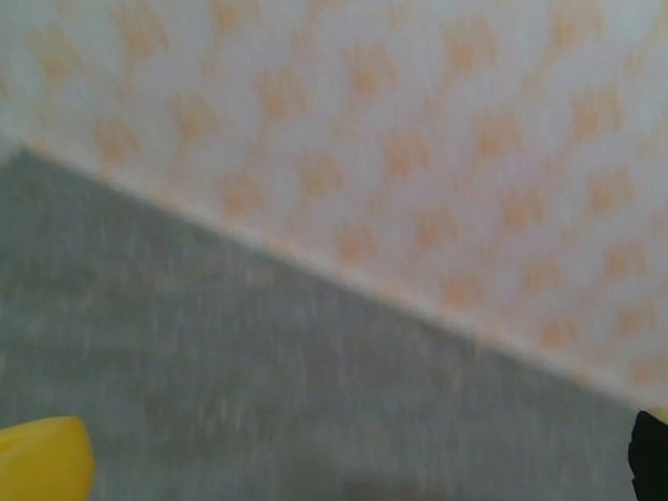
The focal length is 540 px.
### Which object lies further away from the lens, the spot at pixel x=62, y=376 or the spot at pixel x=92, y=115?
The spot at pixel x=92, y=115.

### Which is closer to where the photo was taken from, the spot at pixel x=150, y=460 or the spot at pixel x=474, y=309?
The spot at pixel x=150, y=460.

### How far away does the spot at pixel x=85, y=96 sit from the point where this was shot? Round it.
55 centimeters.

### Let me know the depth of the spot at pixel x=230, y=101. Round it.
54 centimeters.

